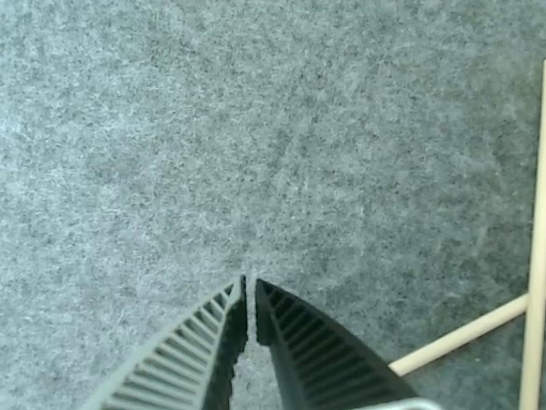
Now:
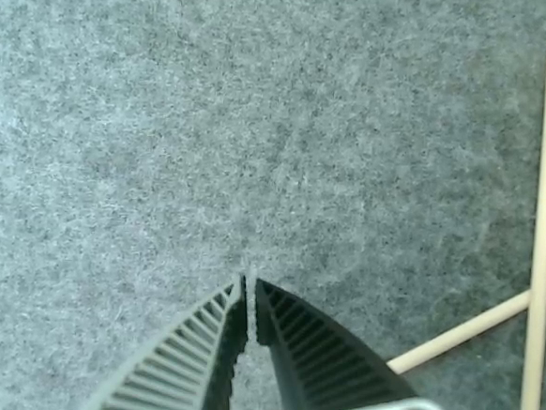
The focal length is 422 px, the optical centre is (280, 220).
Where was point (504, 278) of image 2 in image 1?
[502, 282]
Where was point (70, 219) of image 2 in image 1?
[73, 223]
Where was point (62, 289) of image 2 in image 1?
[65, 293]
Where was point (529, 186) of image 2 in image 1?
[526, 191]
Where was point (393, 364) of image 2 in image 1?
[394, 367]
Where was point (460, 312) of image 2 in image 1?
[458, 316]
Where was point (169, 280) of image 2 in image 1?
[170, 284]
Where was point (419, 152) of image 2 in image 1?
[418, 158]
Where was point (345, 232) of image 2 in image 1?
[345, 236]
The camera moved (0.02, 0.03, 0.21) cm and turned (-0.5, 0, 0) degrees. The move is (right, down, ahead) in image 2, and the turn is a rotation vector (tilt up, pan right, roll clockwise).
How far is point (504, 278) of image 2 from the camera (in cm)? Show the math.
In image 1: (502, 282)
Lens distortion: small
Corrected for the turn = (502, 282) rotated by (0.5, 0, 0) degrees = (502, 278)
Parallax in x = 502 - 504 = -2 px, too small to triangulate
Depth ≈ 16.5 cm
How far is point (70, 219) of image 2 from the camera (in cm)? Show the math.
In image 1: (73, 223)
Lens distortion: small
Corrected for the turn = (73, 223) rotated by (0.5, 0, 0) degrees = (73, 219)
Parallax in x = 73 - 70 = 3 px, too small to triangulate
Depth ≈ 17.0 cm
